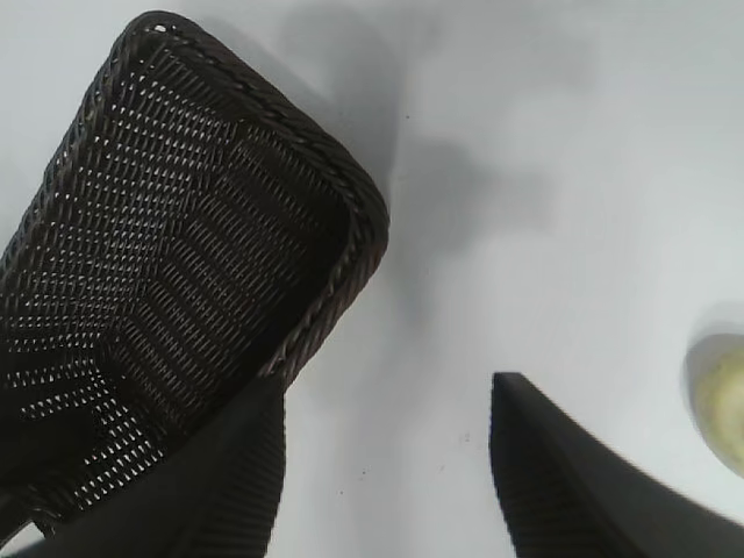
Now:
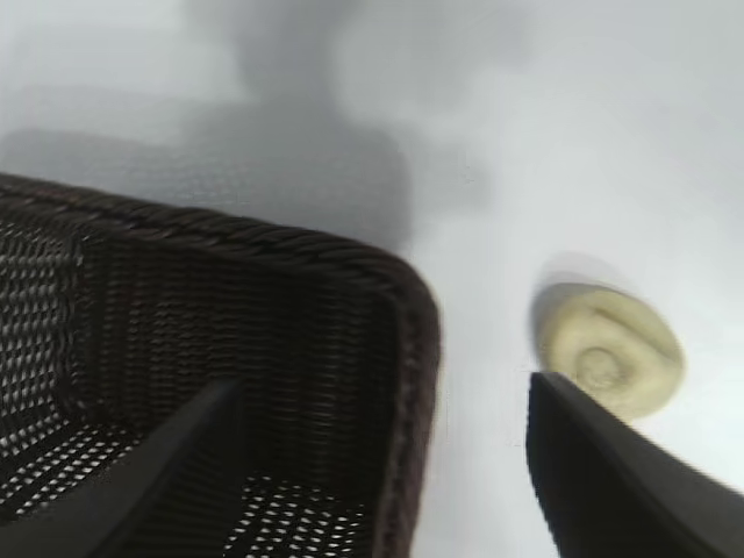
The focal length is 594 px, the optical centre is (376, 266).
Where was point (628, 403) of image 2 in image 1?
out of view
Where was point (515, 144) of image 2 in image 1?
[674, 184]
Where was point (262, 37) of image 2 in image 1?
[408, 72]
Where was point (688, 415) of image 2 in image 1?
out of view
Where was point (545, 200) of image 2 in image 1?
[707, 244]
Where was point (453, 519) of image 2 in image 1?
out of view
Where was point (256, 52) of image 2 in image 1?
[402, 86]
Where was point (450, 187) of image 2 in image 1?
[599, 225]
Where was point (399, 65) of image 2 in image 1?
[549, 100]
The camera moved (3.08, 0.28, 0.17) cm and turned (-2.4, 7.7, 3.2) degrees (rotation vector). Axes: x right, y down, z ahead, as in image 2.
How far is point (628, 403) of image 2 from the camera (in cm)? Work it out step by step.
In image 1: out of view, so can't triangulate
Estimated depth: about 26.3 cm
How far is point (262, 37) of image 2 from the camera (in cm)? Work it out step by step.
In image 1: (408, 72)
Lens distortion: small
With the camera's turn undone = (408, 72) rotated by (2.4, -7.7, -3.2) degrees = (316, 44)
Parallax in x = 316 - 262 = 54 px
Pixels from centre = 316 - 376 = -60 px
Depth = (focal length * move right - pixels from centre * move ahead) / parallax = (594 * 3.08 - (-60) * 0.17) / 54 = (1829.52 - (-10.2)) / 54 = 1839.72 / 54 = 34.1 cm
